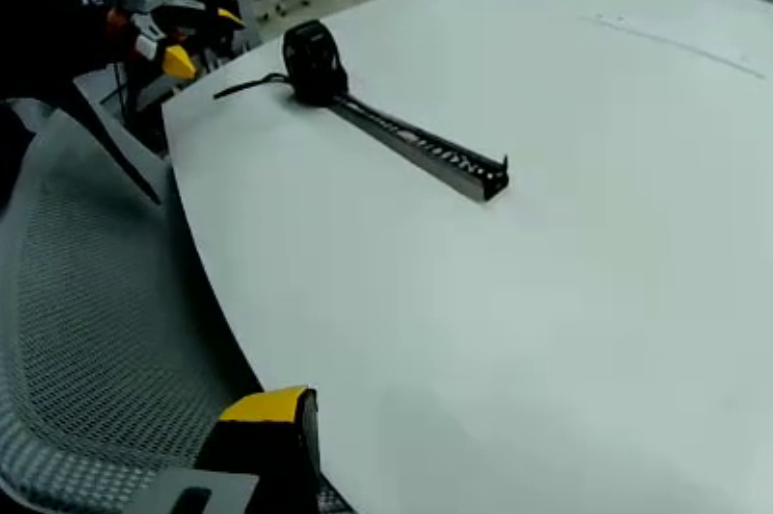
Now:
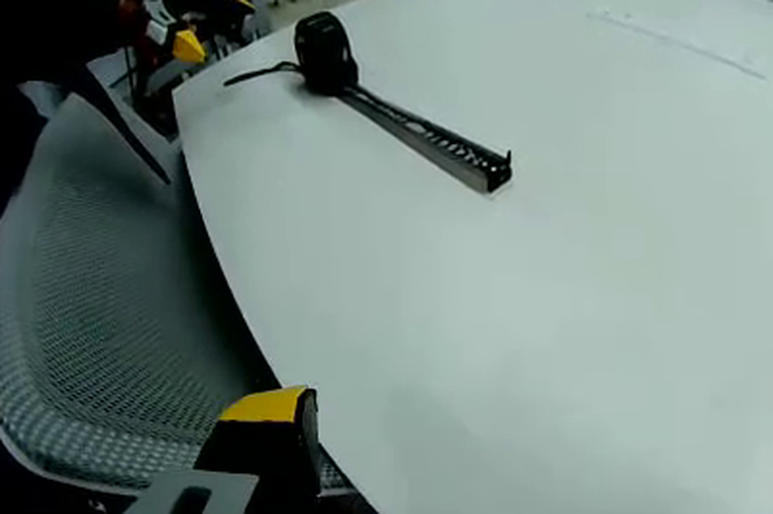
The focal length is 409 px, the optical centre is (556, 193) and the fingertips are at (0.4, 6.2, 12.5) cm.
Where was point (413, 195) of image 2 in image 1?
[407, 204]
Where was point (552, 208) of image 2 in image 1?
[549, 214]
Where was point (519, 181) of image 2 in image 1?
[515, 187]
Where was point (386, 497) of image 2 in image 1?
[381, 505]
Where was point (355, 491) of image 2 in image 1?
out of view
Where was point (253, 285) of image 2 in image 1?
[245, 302]
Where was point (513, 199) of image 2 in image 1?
[510, 205]
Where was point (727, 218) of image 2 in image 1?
[731, 219]
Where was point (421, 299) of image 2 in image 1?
[417, 311]
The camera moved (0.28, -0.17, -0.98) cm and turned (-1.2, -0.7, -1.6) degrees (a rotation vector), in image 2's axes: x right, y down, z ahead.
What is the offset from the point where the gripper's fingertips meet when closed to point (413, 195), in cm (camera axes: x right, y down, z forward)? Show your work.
In image 1: (407, 204)
Lens distortion: small
Corrected for the turn = (407, 204) rotated by (1.2, 0.7, 1.6) degrees = (413, 191)
Parallax in y = 191 - 195 = -4 px, too small to triangulate
Estimated depth: about 27.6 cm
Right of the camera: about -10.1 cm
Down from the camera: about 0.1 cm
From the fingertips = (right, down, depth) - fingertips = (-10.1, 0.1, 27.6) - (0.4, 6.2, 12.5) = (-10.5, -6.1, 15.1) cm
Would the fingertips close on that exact spot? no
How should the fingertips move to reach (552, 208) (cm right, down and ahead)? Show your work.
In image 1: (549, 214)
Lens distortion: small
Corrected for the turn = (549, 214) rotated by (1.2, 0.7, 1.6) degrees = (554, 205)
Parallax in y = 205 - 208 = -3 px, too small to triangulate
Estimated depth: about 27.4 cm
Right of the camera = (x - centre x) * depth / focal length = (552 - 556) * 27.4 / 409 = -0.3 cm
Down from the camera = (y - centre y) * depth / focal length = (208 - 193) * 27.4 / 409 = 1.0 cm
From the fingertips = (right, down, depth) - fingertips = (-0.3, 1.0, 27.4) - (0.4, 6.2, 12.5) = (-0.7, -5.2, 14.9) cm
Would the fingertips close on that exact spot? no
